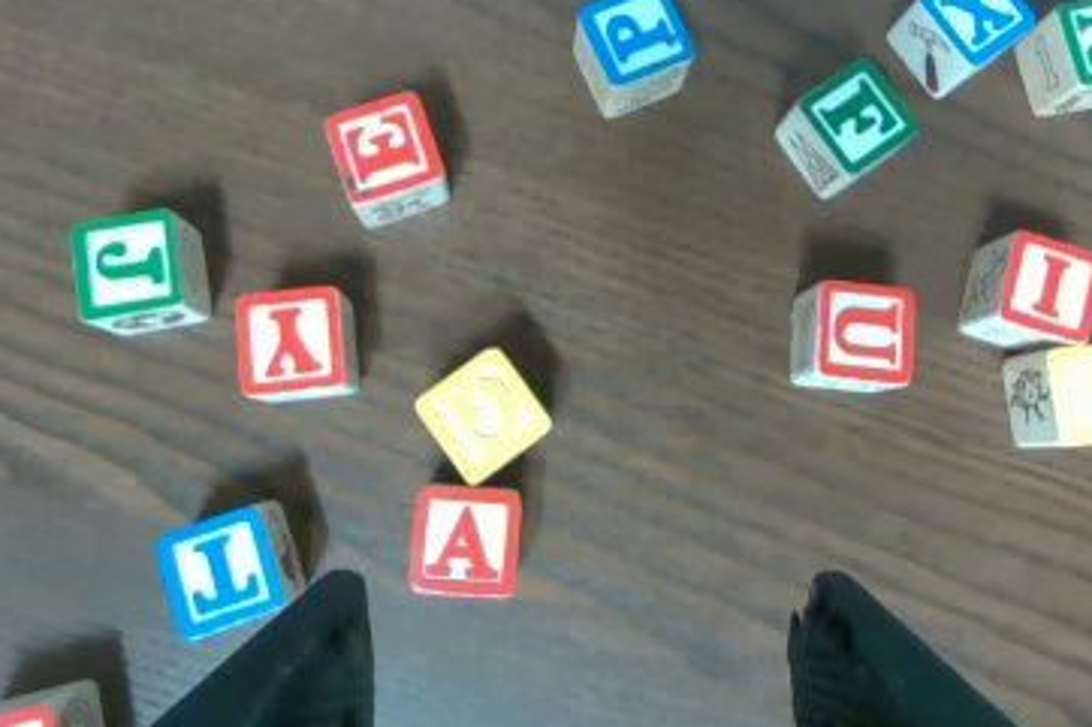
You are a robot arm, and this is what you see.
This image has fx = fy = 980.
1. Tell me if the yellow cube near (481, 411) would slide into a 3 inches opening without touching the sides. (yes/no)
yes
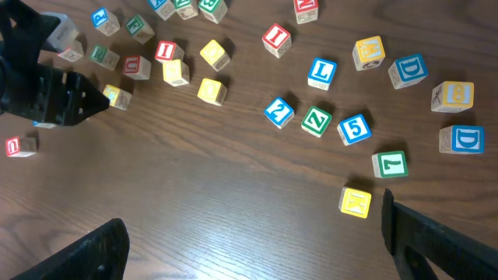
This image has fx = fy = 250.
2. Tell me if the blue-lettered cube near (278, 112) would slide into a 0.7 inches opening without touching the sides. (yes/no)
no
